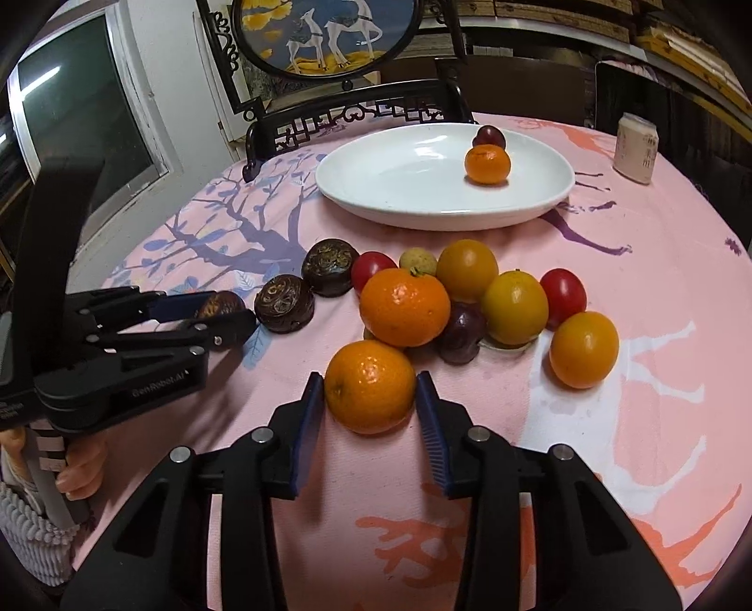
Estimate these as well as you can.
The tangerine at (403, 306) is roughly four centimetres across.
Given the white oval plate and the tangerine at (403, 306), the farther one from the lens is the white oval plate.
